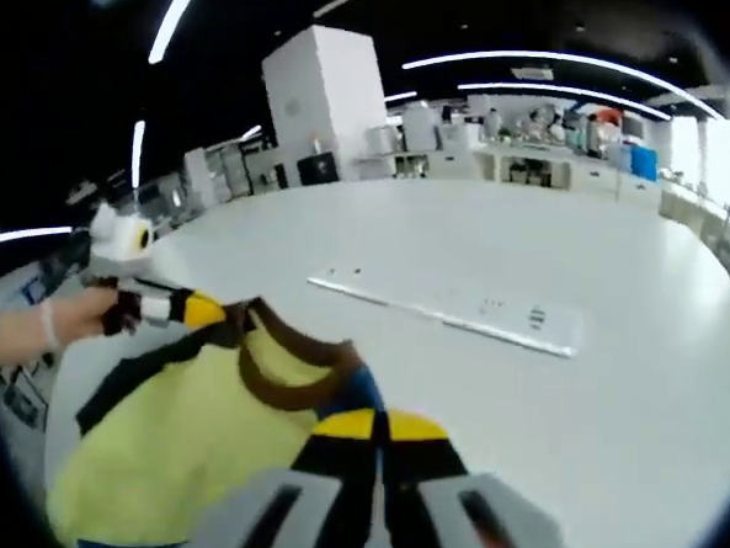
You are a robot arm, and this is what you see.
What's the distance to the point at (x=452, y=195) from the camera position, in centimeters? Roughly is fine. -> Its depth is about 58 cm.
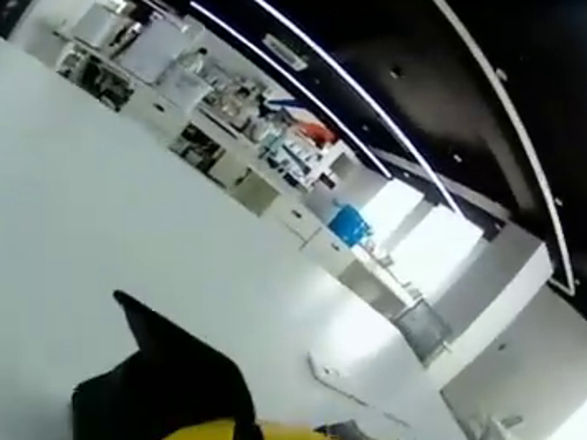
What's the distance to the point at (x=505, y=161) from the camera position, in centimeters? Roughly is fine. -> Its depth is about 354 cm.
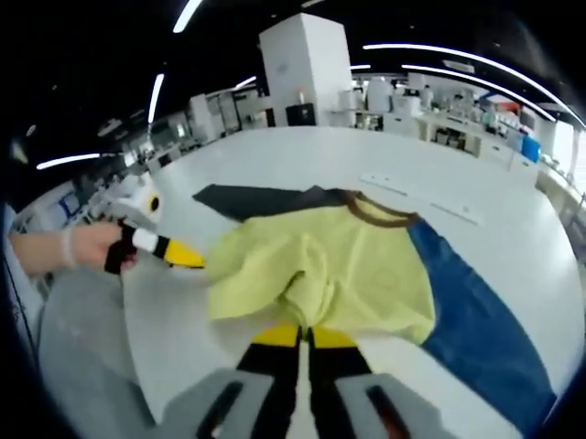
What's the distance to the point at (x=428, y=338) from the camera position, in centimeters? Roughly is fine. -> Its depth is about 15 cm.
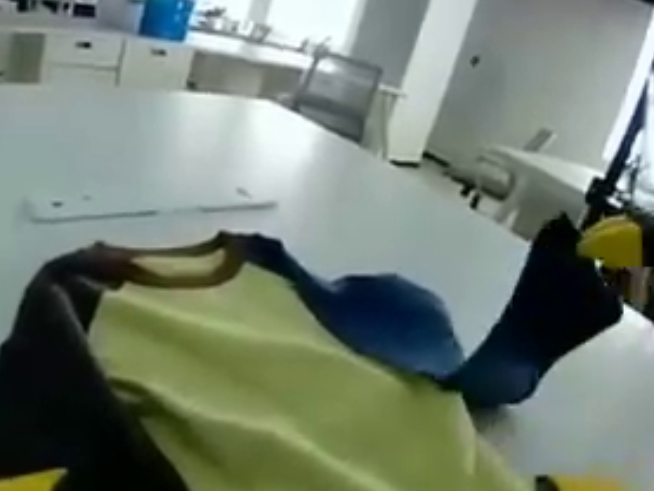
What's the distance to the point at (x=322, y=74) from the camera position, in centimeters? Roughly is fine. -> Its depth is about 306 cm.
